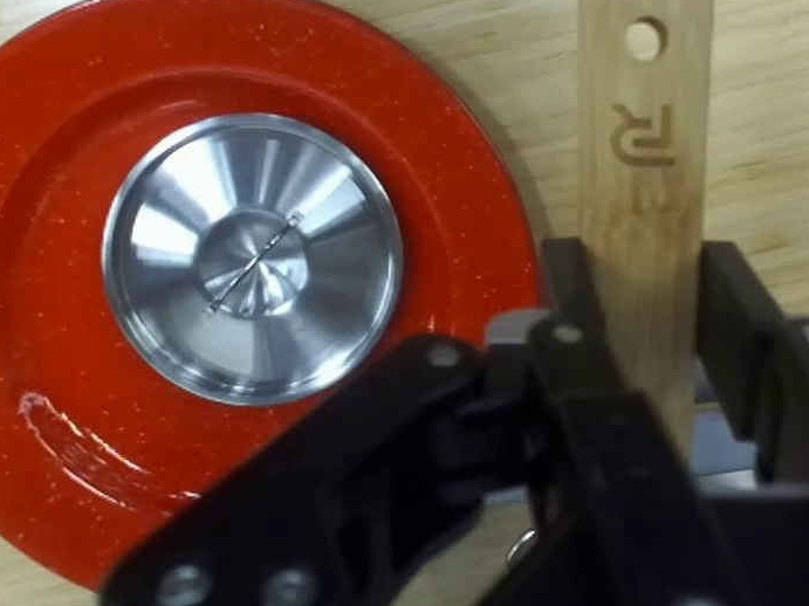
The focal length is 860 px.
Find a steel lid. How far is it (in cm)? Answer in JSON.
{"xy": [251, 235], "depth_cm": 35.1}
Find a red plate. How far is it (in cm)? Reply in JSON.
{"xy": [74, 443], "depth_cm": 35.8}
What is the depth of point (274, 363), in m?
0.36
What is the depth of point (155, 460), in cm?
36.3
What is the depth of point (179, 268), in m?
0.35
